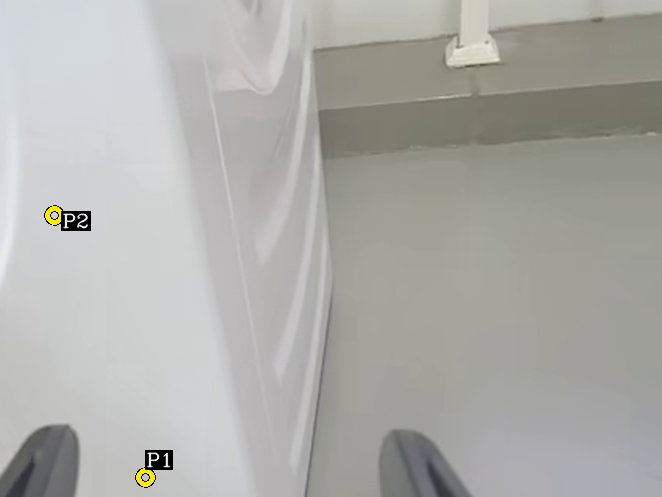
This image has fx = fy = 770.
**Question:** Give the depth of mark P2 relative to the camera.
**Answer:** Its depth is about 314 mm.

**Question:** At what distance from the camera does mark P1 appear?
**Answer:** I'd say 405 mm.

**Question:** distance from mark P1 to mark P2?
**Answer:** Best guess: 168 mm.

